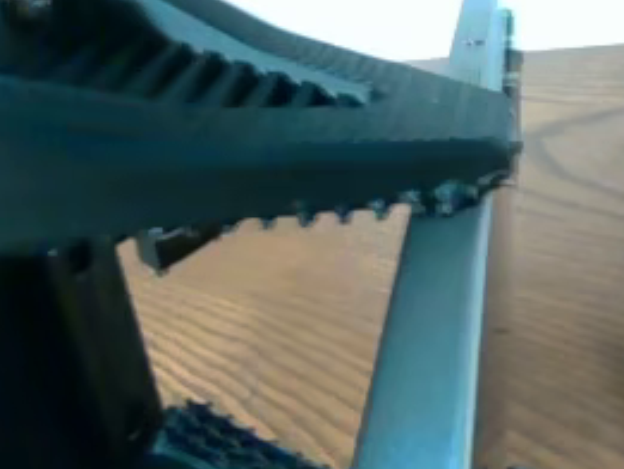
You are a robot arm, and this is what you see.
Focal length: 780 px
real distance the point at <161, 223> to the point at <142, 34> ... 3.4 cm
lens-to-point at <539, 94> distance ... 51.3 cm
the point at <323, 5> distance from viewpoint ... 68.6 cm
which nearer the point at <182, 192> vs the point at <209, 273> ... the point at <182, 192>
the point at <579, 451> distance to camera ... 31.1 cm
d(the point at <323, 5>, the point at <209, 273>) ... 25.9 cm
